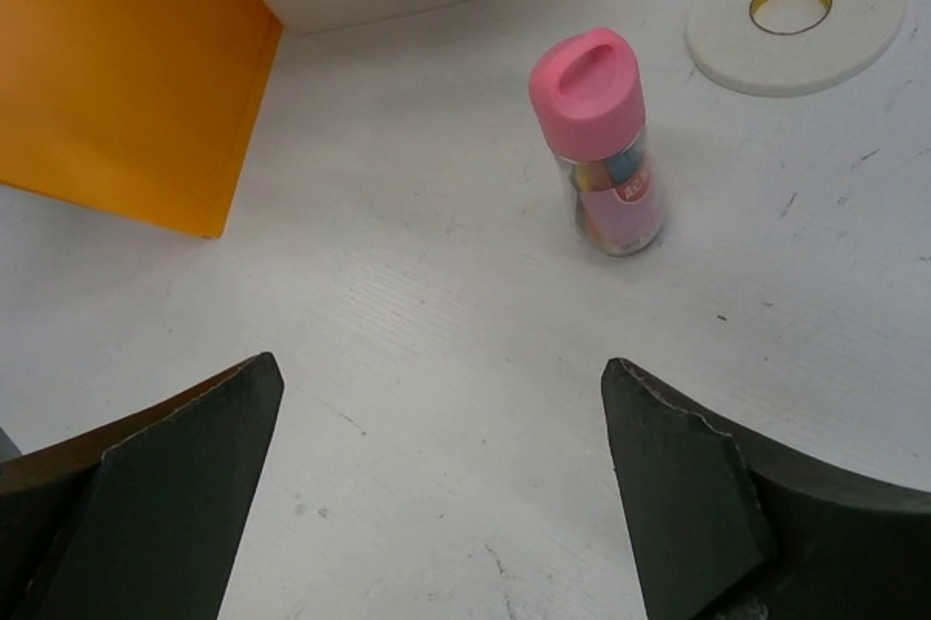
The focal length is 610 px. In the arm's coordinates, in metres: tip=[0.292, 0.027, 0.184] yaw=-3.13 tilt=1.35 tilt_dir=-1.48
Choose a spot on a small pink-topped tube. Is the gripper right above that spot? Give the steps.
Small pink-topped tube: at (586, 96)
Spot straight below the gripper: (570, 480)
Gap right in the image ≈ 0.038 m
Gap up in the image ≈ 0.117 m
Image right, in the arm's axes = (cos(yaw), sin(yaw)) = (cos(-3.13), sin(-3.13)) = (-1.000, -0.012)
Image up, in the arm's axes = (-sin(yaw), cos(yaw)) = (0.012, -1.000)
Move = gap right * image right + gap up * image up = 0.038 * (-1.000, -0.012) + 0.117 * (0.012, -1.000) = (-0.037, -0.117) m
New position = tip + move = (0.292, 0.027) + (-0.037, -0.117) = (0.255, -0.090) m
Length of the move = sqrt((-0.037)^2 + (-0.117)^2) = 0.123 m
Lined up (within 0.02 m)? 0.123 >= 0.02, so no
